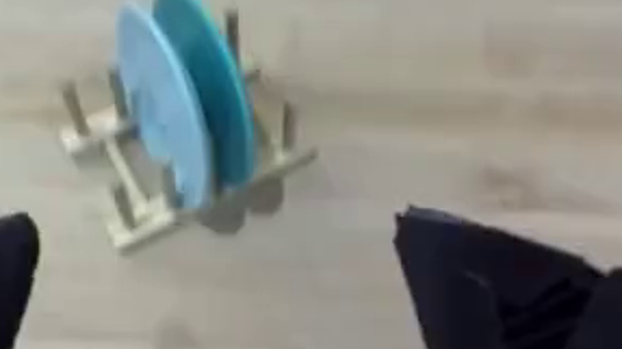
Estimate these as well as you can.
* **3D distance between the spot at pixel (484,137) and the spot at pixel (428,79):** 5 cm
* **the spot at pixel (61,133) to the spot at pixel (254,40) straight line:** 14 cm
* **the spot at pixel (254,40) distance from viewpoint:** 51 cm
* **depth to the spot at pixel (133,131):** 47 cm
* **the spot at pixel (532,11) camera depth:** 53 cm
